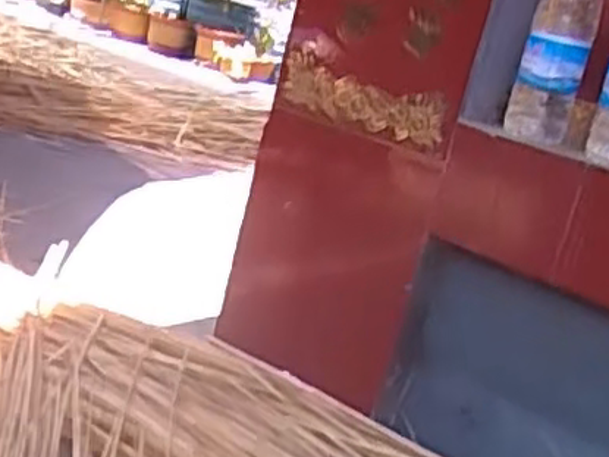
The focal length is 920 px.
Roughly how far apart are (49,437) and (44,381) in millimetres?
119

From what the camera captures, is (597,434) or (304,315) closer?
(597,434)

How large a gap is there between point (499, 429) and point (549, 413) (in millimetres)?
60

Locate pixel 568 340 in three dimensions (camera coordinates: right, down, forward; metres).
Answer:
(0.275, 0.116, 1.009)

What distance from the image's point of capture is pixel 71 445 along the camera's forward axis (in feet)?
3.285

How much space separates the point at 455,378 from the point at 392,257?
0.950 m

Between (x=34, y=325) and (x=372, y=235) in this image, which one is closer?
(x=34, y=325)

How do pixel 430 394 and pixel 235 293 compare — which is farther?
pixel 235 293

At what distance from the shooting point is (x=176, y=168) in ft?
8.971

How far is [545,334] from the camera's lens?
1019 millimetres

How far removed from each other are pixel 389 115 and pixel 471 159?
0.102 meters

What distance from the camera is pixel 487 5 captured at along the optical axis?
97.1 cm

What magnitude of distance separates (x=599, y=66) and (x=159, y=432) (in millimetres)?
597

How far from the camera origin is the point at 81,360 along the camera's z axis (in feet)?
3.760

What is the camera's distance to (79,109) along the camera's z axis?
277.7 cm

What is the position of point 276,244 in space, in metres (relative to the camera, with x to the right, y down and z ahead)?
(-0.060, 0.034, 1.961)

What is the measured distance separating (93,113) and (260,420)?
193.3 cm

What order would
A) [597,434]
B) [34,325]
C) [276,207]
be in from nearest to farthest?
[597,434], [34,325], [276,207]

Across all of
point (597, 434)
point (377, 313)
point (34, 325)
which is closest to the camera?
point (597, 434)

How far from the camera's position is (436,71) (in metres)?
1.007

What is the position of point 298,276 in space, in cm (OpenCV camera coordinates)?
(-1.4, 10.4, 201.8)

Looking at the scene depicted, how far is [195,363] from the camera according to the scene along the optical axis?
3.841ft

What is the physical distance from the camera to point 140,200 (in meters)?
2.352
